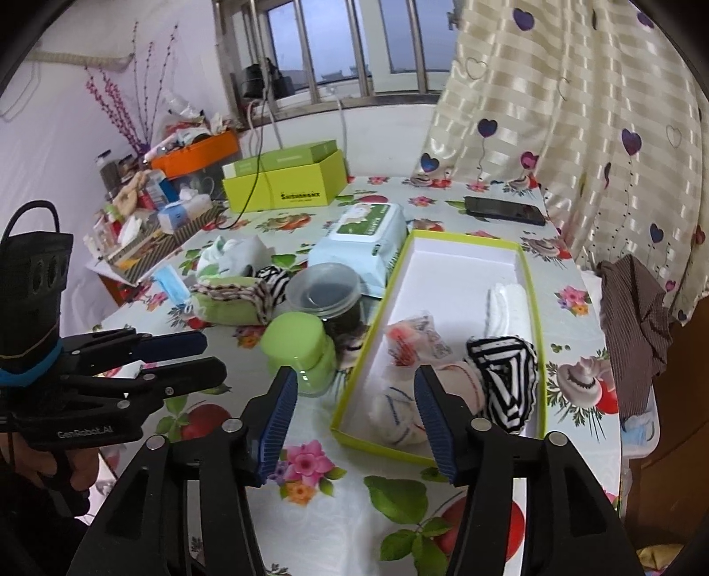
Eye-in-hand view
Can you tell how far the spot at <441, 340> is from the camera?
23.5 cm

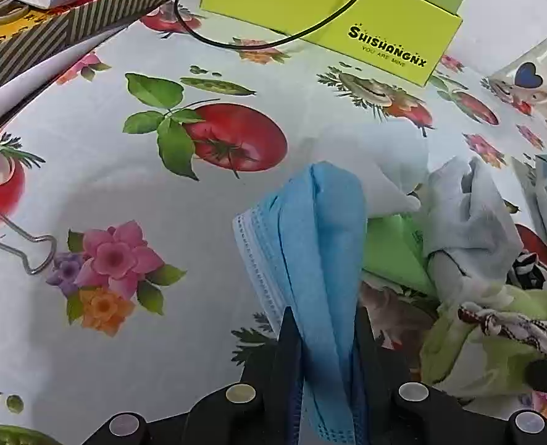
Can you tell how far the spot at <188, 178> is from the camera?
20.2 cm

